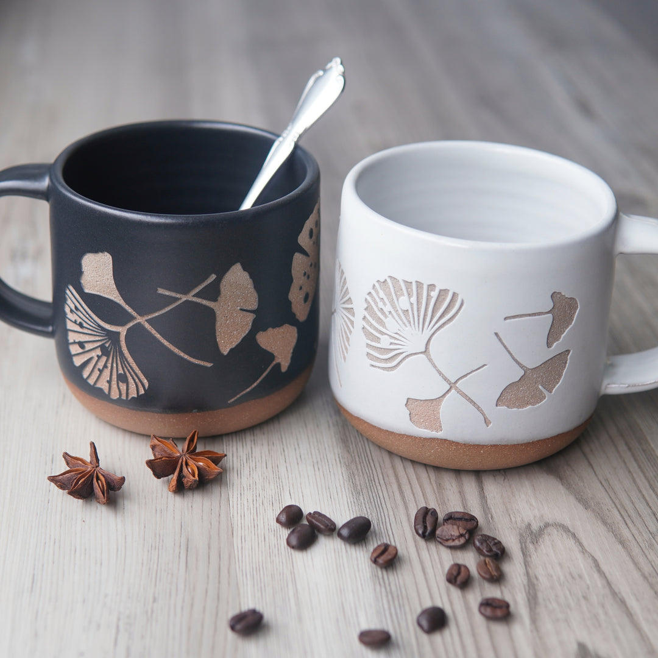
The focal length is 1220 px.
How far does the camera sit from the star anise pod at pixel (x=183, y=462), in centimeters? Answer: 39.4
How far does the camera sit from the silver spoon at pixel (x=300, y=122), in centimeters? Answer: 41.2
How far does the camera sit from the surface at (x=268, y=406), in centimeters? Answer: 41.5
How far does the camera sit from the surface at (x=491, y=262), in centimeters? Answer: 36.1
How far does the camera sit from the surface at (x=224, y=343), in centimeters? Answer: 39.2
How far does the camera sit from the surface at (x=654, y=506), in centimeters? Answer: 39.1
